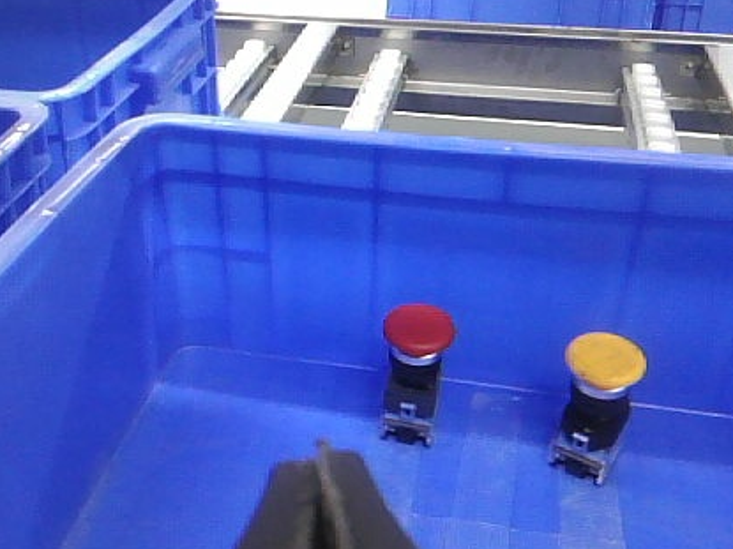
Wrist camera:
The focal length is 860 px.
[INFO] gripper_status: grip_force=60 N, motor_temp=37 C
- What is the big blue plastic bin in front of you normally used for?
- Storing and carrying parts
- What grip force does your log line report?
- 60 N
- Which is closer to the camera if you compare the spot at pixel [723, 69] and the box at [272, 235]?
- the box at [272, 235]
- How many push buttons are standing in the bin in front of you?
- There are two push buttons in the bin.
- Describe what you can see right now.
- A blue plastic bin holds a red push button and a yellow push button, with more blue bins and a metal frame with white rollers behind it.
